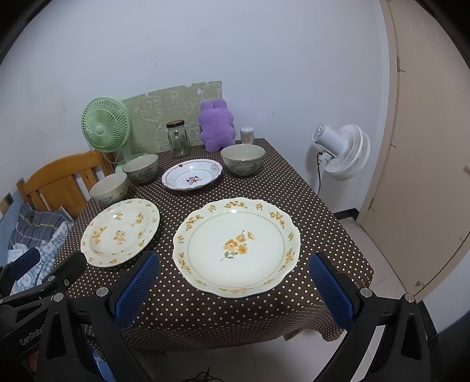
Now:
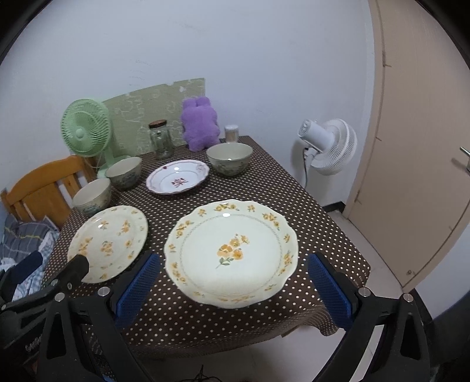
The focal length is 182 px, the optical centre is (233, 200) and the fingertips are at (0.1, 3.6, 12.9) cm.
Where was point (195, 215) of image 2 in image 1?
[206, 210]
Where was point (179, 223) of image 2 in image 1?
[190, 216]
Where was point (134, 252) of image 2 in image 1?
[144, 241]
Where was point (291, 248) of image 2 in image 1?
[293, 246]
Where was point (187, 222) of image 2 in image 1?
[197, 217]
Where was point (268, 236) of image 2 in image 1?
[273, 233]
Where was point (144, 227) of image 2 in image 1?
[157, 219]
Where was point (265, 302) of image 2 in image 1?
[263, 295]
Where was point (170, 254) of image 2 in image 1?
[178, 244]
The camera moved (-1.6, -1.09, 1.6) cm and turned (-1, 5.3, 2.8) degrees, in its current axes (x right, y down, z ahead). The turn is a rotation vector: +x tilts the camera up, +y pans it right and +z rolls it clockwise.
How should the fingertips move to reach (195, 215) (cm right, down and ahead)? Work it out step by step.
In image 1: (206, 210)
Lens distortion: small
Without the rotation = (206, 210) rotated by (1, -5.3, -2.8) degrees = (189, 209)
Disparity in x = 189 − 195 = -6 px, too small to triangulate
Depth ≈ 33.7 cm
Right of the camera = (x − centre x) × depth / focal length = (195 − 233) × 33.7 / 182 = -7.0 cm
Down from the camera = (y − centre y) × depth / focal length = (215 − 200) × 33.7 / 182 = 2.8 cm
From the fingertips = (right, down, depth) − fingertips = (-7.0, 2.8, 33.7) − (0.1, 3.6, 12.9) = (-7.1, -0.8, 20.8) cm
If I closed now, would that point be between the fingertips? no
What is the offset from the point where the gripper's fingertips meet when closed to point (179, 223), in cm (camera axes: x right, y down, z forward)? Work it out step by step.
In image 1: (190, 216)
Lens distortion: small
Without the rotation = (190, 216) rotated by (1, -5.3, -2.8) degrees = (173, 216)
Disparity in y = 216 − 223 = -7 px, too small to triangulate
Depth ≈ 31.4 cm
Right of the camera ≈ -9.6 cm
Down from the camera ≈ 4.0 cm
From the fingertips = (right, down, depth) − fingertips = (-9.6, 4.0, 31.4) − (0.1, 3.6, 12.9) = (-9.7, 0.4, 18.5) cm
If I closed now, would that point be between the fingertips? no
